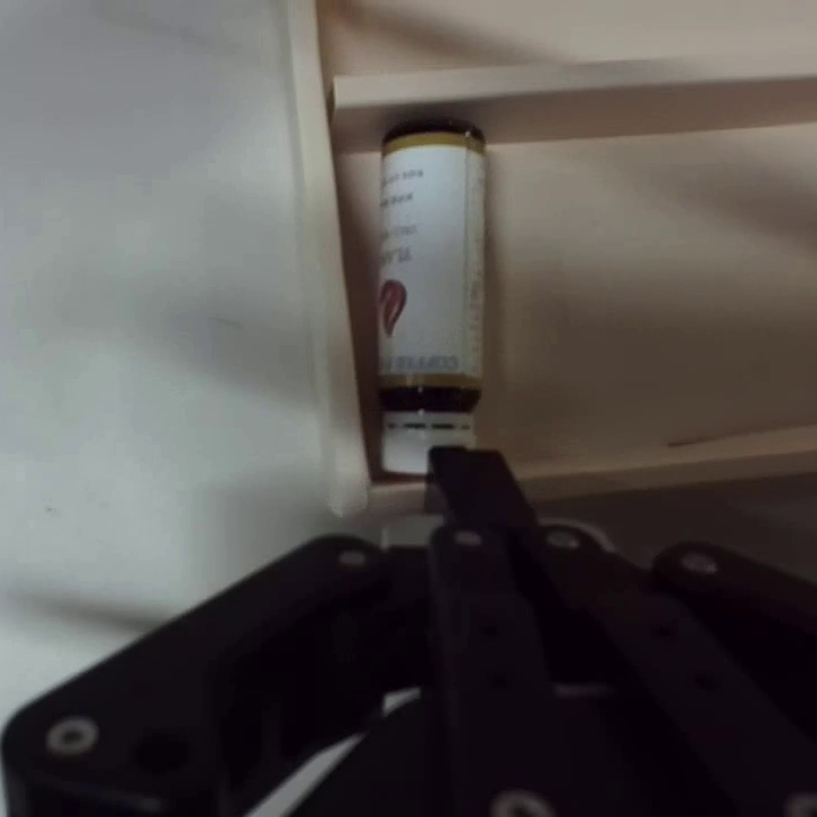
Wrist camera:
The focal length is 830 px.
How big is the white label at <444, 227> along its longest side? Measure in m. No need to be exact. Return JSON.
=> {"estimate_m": 0.05}
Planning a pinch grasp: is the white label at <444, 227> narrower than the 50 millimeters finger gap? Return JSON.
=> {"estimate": true}
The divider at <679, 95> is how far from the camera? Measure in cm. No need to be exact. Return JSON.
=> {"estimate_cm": 20}
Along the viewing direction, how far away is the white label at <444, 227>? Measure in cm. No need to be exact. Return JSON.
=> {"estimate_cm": 19}
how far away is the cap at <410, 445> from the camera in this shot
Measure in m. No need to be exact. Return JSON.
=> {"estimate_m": 0.19}
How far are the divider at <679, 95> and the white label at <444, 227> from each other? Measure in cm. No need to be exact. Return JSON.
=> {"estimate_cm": 7}
